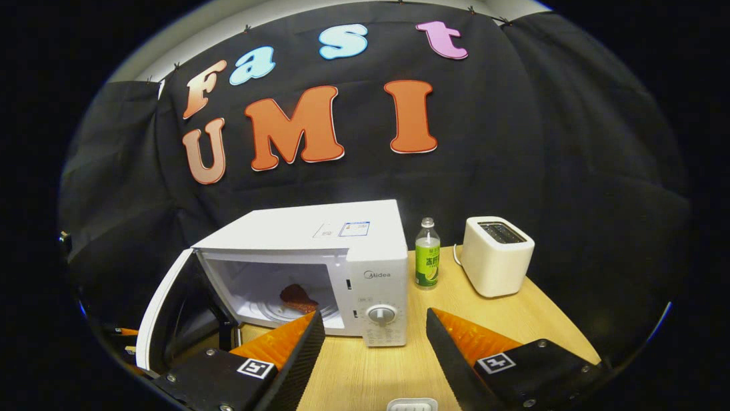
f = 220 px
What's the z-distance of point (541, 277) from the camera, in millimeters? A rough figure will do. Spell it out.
Six hundred thirty-nine millimetres
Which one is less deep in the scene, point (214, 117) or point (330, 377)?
Point (330, 377)
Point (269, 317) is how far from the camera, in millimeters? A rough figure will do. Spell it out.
Three hundred seventy-eight millimetres
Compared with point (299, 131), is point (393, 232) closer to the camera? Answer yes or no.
Yes
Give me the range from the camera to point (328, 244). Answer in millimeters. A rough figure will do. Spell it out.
Two hundred ninety-four millimetres
